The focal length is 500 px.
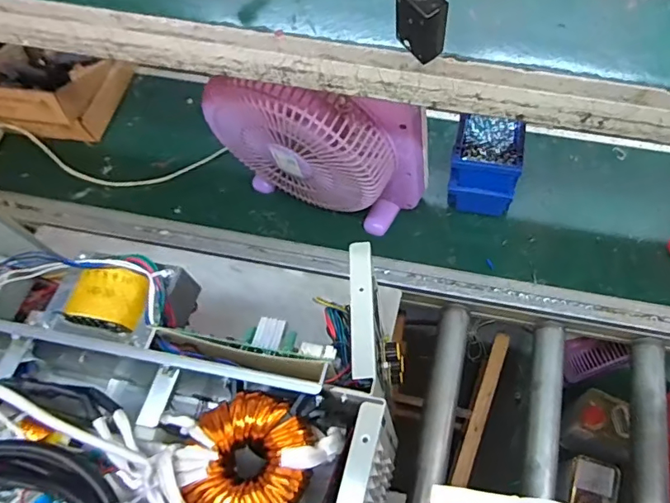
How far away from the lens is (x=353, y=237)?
0.807 meters

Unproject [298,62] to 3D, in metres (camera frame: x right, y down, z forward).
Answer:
(-0.028, -0.173, 0.476)

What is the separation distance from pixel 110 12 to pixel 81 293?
0.262 m

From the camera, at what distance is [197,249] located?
2.789 feet

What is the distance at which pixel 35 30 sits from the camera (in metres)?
0.551

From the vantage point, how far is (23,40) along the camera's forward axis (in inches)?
22.56

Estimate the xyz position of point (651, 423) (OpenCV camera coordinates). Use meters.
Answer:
(0.436, 0.237, 0.607)

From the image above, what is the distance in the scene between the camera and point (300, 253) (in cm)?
82.0

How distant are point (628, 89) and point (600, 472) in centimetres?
93.0

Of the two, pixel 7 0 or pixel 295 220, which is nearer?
pixel 7 0

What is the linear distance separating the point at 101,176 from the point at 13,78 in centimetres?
22.0

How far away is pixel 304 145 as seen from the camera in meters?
0.640

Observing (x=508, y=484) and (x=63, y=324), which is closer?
(x=63, y=324)

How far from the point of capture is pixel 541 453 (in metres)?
0.623

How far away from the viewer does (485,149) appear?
0.719m

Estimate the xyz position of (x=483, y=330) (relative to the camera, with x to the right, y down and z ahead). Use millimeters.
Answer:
(438, 232, 1385)

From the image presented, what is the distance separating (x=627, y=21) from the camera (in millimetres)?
409

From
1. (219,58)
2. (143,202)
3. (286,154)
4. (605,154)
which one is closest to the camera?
(219,58)

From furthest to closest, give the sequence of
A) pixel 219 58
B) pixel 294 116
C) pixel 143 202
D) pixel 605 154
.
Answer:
pixel 143 202 > pixel 605 154 > pixel 294 116 > pixel 219 58

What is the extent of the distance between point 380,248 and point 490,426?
543 millimetres

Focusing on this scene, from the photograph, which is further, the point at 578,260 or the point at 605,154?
the point at 605,154

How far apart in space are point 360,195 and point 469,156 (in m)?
0.174

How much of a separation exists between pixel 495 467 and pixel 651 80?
2.888 ft
